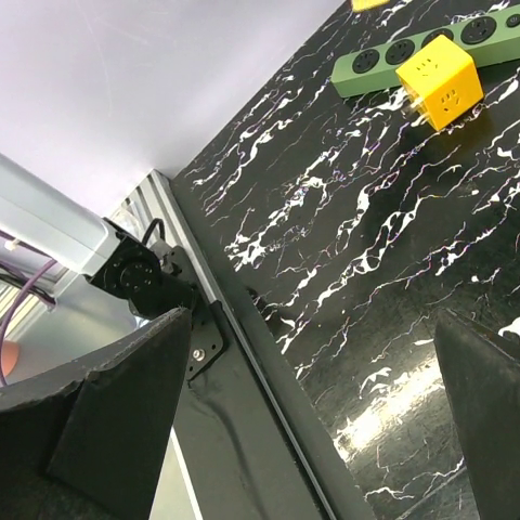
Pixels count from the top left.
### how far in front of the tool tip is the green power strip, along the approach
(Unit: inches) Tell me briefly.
The green power strip: 14.7 in.

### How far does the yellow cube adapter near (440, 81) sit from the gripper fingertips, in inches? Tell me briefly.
13.8 in from the fingertips.

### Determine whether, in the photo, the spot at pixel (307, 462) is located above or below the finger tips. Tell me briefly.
The spot at pixel (307, 462) appears below the finger tips in the photo.

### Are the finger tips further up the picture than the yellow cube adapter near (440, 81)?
No.

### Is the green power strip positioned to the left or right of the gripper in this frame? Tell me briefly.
Right, as far as I can tell.

